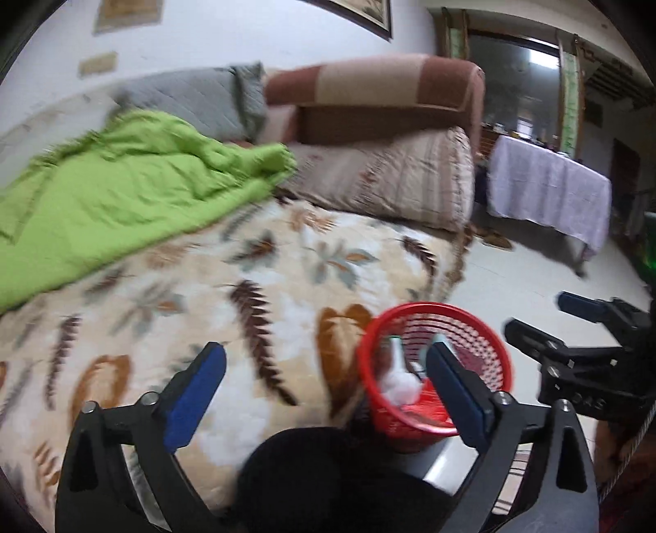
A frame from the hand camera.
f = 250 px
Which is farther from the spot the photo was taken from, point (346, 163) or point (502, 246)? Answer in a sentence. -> Point (502, 246) is further away.
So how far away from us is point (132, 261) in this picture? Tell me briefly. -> 47.7 centimetres.
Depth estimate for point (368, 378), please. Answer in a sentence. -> It's roughly 25.6 centimetres from the lens.
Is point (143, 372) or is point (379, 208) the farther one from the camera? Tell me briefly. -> Point (379, 208), by depth.
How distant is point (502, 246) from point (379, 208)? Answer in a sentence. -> That's roughly 136.2 centimetres.
